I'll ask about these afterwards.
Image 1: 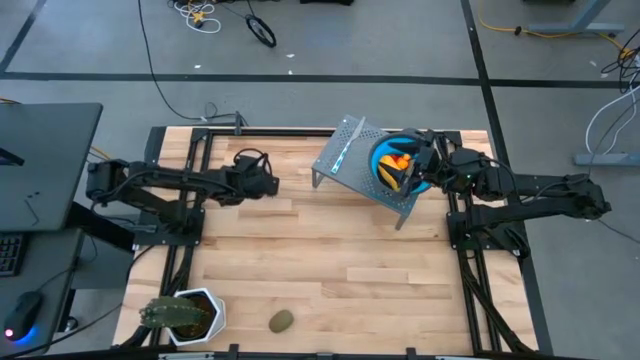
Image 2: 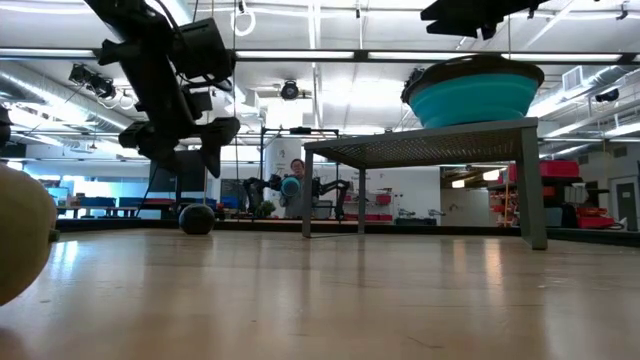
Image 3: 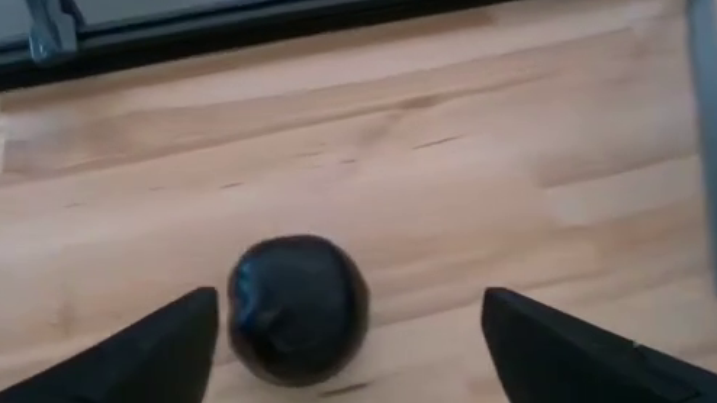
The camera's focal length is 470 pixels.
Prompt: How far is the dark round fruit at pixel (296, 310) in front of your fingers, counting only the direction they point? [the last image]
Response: 48 mm along the approach axis.

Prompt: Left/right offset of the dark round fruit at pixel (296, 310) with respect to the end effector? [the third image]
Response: My estimate is 15 mm left.

